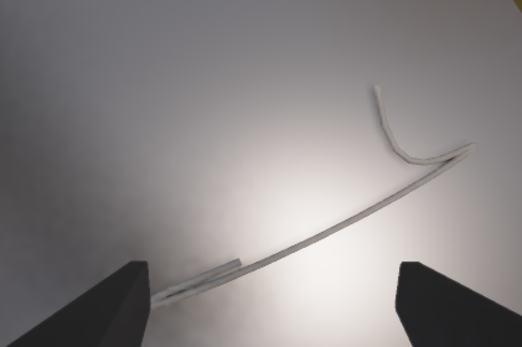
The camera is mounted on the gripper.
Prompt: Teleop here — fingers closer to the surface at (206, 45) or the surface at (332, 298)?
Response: surface at (332, 298)

